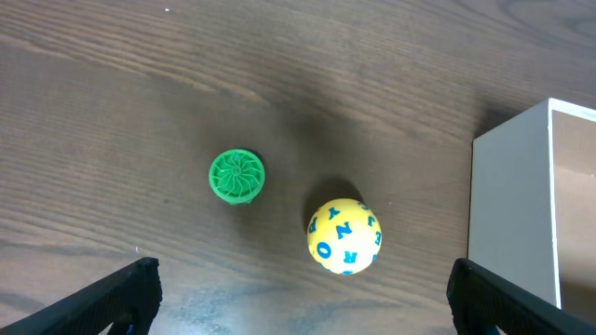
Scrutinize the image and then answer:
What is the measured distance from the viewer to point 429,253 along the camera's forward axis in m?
0.315

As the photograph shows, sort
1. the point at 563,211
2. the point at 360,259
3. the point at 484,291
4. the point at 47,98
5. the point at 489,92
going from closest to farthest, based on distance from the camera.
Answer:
1. the point at 484,291
2. the point at 360,259
3. the point at 47,98
4. the point at 563,211
5. the point at 489,92

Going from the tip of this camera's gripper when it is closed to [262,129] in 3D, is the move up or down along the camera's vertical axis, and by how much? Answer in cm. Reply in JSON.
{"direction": "up", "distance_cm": 7.5}

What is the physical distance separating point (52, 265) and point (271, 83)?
0.895 feet

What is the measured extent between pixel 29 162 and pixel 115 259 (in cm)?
12.7

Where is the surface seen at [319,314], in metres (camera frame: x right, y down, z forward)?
(0.018, 0.137, 0.282)

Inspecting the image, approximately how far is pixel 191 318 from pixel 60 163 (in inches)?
7.64

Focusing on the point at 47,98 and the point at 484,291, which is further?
the point at 47,98

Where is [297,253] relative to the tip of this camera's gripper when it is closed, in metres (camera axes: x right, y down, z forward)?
(-0.002, 0.050, 0.200)

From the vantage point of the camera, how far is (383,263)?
0.305m

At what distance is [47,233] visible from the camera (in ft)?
0.883

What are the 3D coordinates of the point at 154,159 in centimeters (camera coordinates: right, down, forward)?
(-14.7, -0.8, 30.2)

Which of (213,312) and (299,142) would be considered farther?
(299,142)

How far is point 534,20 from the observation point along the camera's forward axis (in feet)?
1.447

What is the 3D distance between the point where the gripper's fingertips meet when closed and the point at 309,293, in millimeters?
210

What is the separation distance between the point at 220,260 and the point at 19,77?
280 mm

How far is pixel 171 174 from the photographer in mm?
301

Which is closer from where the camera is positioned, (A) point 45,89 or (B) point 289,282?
(B) point 289,282

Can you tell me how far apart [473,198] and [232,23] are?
0.347m

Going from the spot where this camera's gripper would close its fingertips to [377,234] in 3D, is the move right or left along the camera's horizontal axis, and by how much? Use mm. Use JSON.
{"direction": "right", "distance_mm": 66}

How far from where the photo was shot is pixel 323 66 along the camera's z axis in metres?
0.363

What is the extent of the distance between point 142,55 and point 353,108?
9.62 inches

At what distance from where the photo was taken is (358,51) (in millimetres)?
377

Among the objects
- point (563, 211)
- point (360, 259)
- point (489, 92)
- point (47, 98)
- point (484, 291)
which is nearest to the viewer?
point (484, 291)

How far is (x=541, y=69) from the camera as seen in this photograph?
415 mm

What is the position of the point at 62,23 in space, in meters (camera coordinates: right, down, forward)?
(-0.264, -0.160, 0.332)

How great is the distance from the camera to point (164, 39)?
13.54 inches
